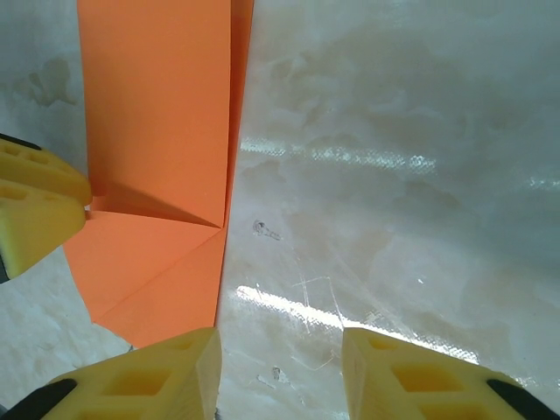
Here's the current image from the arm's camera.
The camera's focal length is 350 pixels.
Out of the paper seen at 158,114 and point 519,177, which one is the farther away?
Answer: The paper seen at 158,114.
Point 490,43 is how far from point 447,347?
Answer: 10.6 cm.
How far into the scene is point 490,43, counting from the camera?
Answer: 10.7 cm.
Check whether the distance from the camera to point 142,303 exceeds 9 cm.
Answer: Yep.
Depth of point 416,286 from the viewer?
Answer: 13.0 cm.
